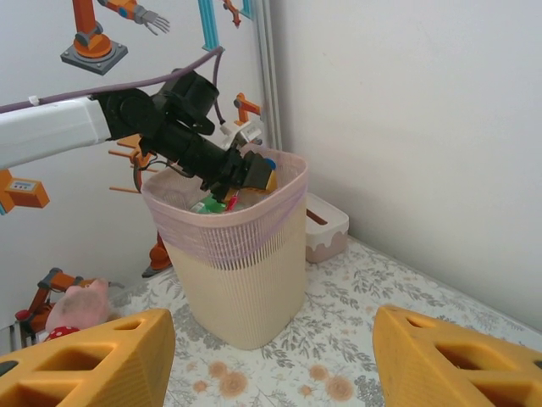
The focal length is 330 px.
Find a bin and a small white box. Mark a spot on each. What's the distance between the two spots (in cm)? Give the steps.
Bin: at (238, 260), depth ≈ 49.3 cm
Small white box: at (328, 224), depth ≈ 78.9 cm
Gap in the image plane ≈ 18.6 cm
Depth gap = 78.9 − 49.3 = 29.6 cm
Distance = √(gap in the image plane² + depth gap²) = √(18.6² + 29.6²) = 35.0 cm
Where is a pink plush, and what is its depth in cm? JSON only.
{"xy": [83, 307], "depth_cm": 64.5}
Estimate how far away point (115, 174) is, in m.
0.756
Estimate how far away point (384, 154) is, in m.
0.763
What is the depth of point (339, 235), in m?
0.794
